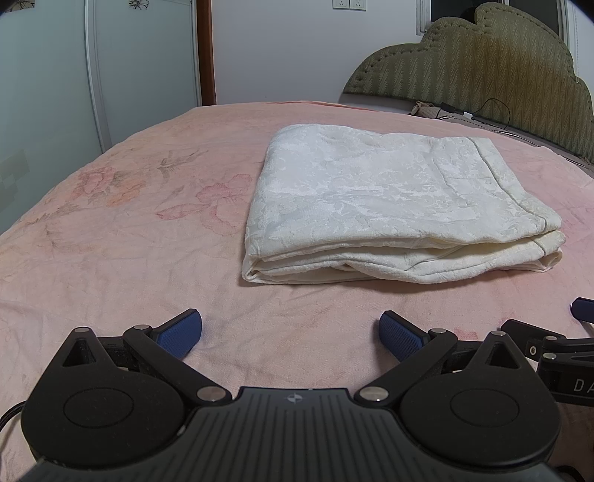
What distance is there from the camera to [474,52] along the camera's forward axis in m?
0.912

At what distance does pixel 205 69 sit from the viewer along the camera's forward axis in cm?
124.3

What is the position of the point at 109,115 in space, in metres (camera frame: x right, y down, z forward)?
(-0.637, -0.463, 0.705)

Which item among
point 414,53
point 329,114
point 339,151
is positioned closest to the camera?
point 339,151

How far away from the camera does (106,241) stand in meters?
0.203

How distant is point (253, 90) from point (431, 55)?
0.996 meters

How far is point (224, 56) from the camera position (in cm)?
122.6

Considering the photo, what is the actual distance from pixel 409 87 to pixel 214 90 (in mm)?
1081

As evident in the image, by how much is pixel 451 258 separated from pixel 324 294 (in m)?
0.089

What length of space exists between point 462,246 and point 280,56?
146.8cm

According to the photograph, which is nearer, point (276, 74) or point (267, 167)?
point (267, 167)

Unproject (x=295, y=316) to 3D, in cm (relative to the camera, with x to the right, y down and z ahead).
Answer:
(0.1, 3.9, 15.7)

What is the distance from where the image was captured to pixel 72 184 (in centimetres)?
28.5

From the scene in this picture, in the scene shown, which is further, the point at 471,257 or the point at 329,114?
the point at 329,114

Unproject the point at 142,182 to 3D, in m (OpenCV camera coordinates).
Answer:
(-0.185, -0.081, 0.292)

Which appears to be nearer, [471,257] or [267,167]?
[471,257]

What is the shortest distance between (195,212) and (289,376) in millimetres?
175

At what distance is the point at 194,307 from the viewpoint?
0.527 ft

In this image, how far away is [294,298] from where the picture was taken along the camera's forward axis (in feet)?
0.548

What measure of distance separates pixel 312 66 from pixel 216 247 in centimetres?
140.0

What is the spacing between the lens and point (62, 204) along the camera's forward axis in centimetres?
24.9

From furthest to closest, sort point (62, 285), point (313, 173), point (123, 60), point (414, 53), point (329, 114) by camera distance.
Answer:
point (414, 53) > point (123, 60) > point (329, 114) > point (313, 173) > point (62, 285)

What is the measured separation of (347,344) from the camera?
0.466 feet
